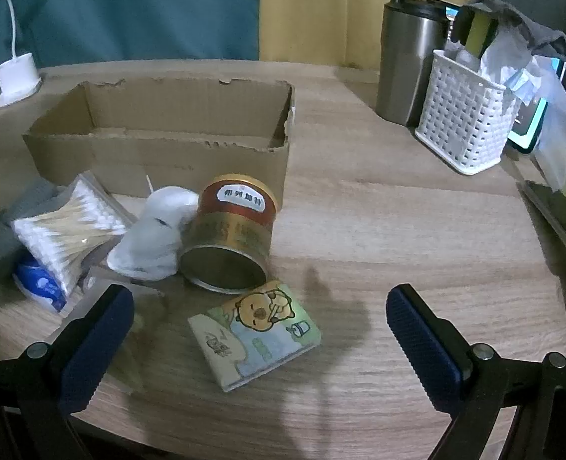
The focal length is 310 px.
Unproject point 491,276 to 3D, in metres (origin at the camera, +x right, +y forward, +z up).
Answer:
(0.181, 0.220, -0.045)

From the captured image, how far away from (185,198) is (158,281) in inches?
2.70

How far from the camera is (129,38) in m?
0.474

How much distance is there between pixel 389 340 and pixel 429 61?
31.2cm

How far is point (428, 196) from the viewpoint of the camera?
0.928ft

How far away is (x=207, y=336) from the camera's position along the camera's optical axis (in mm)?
160

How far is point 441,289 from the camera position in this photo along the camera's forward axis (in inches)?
8.39

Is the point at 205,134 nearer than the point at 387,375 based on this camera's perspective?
No

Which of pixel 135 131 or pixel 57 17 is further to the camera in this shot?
pixel 57 17

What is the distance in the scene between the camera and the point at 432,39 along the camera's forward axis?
0.905 feet

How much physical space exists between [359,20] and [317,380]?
0.551 meters

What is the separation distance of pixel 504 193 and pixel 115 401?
418 millimetres

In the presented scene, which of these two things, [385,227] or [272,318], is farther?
[385,227]

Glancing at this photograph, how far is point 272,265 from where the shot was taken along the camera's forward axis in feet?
0.733

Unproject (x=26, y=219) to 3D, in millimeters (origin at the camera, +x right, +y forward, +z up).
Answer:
(-186, 165, 2)

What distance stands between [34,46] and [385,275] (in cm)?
83.4

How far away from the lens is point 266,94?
288 millimetres

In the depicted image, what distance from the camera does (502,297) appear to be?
0.206 meters

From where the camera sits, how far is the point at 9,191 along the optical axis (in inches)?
9.63

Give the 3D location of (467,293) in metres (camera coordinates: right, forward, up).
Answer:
(0.148, 0.211, -0.054)

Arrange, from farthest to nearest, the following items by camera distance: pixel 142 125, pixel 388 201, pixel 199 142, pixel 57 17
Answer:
pixel 57 17, pixel 142 125, pixel 388 201, pixel 199 142

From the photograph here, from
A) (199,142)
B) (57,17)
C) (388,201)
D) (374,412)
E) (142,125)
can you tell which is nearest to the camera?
(374,412)

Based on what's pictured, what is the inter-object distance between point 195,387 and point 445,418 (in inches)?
6.24
